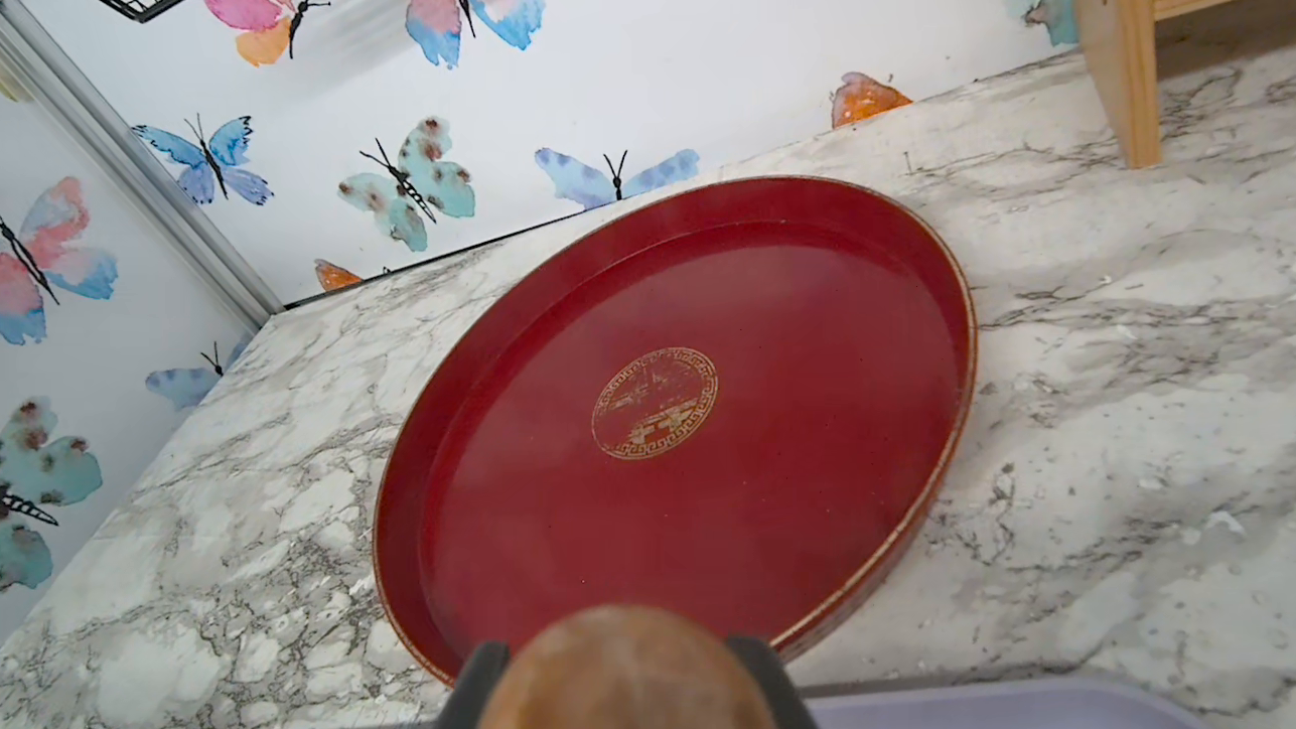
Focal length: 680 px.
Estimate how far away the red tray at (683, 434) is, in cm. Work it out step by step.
Real size ~ 29.1 cm
Opposite edges: (395, 447), (970, 400)
Apparent size = sqrt((970 - 395)**2 + (447 - 400)**2) = 577 px
Distance from the camera = focal length * real size / apparent size = 680 * 29.1 / 577 = 34.3 cm
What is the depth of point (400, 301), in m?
0.603
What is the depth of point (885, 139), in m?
0.432
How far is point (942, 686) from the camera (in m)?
0.204
